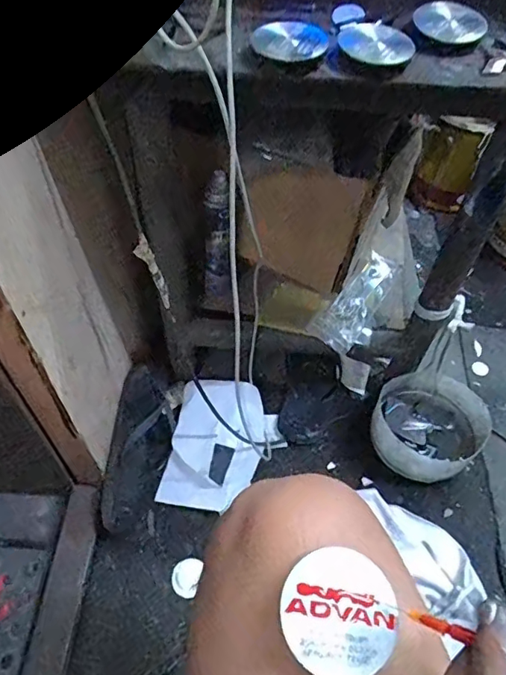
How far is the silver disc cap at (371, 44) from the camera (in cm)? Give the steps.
Edges: (338, 44), (414, 44)
Real span ≈ 5.7 cm
Span in the image = 414 - 338 = 76 px
Focal length ≈ 510 px
Depth = focal length × real span / span in the image = 510 × 5.7 / 76 = 38.2 cm
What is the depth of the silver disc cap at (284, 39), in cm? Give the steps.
Edges: (249, 44), (328, 40)
Real span ≈ 5.8 cm
Span in the image = √((328 - 249)² + (44 - 40)²) = 79 px
Depth = focal length × real span / span in the image = 510 × 5.8 / 79 = 37.4 cm
